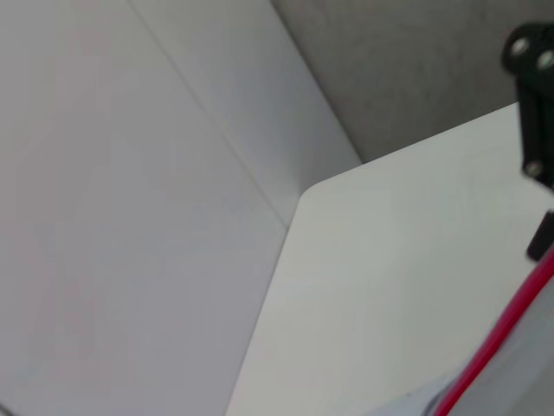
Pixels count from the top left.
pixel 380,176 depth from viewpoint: 678 mm
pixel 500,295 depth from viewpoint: 409 mm
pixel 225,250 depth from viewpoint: 570 mm
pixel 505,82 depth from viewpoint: 962 mm
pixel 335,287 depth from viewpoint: 541 mm
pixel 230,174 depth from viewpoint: 631 mm
